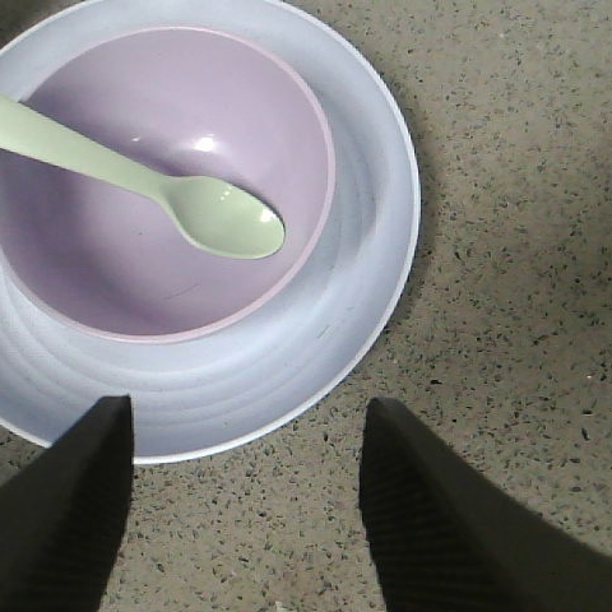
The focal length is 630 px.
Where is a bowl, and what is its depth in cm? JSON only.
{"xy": [191, 101], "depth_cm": 28.6}
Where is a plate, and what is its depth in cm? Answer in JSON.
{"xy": [208, 394], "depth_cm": 24.6}
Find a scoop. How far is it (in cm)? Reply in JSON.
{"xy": [222, 219], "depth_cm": 27.1}
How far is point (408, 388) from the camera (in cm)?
25.3
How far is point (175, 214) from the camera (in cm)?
25.9
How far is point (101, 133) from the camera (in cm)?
28.3
